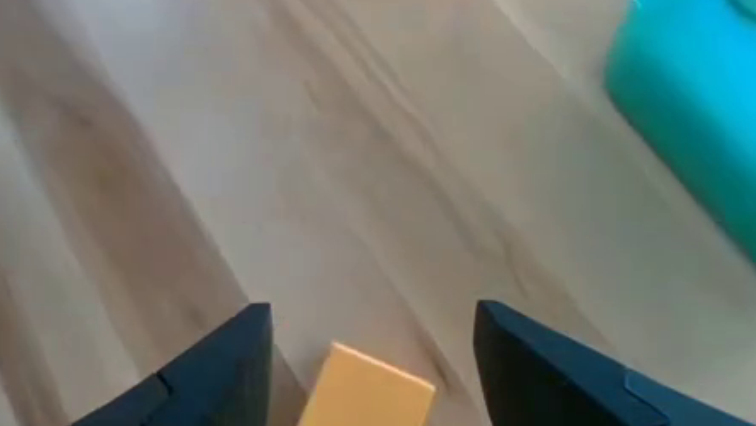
Input: If the robot grabbed at the view's centre and missed the green bin @ (750,143), on which side of the green bin @ (750,143) did that attempt land, right or left?
(A) right
(B) left
Output: (B) left
Input: Want the green bin @ (750,143) farther from the image centre? Push it from which side, left or right?
(A) left
(B) right
Output: (A) left
